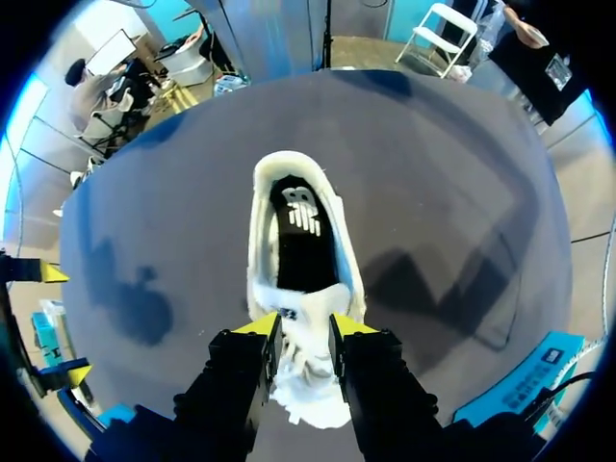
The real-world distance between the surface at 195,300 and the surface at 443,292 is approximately 32.8 centimetres.
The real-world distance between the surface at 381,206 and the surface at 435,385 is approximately 27.7 centimetres.
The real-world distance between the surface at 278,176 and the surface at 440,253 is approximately 21.9 centimetres.
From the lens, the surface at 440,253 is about 22.2 centimetres away.
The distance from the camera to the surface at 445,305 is 21.1 centimetres.
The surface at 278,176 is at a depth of 14.6 centimetres.
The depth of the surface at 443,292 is 21.5 centimetres.
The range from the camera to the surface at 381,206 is 23.7 centimetres.
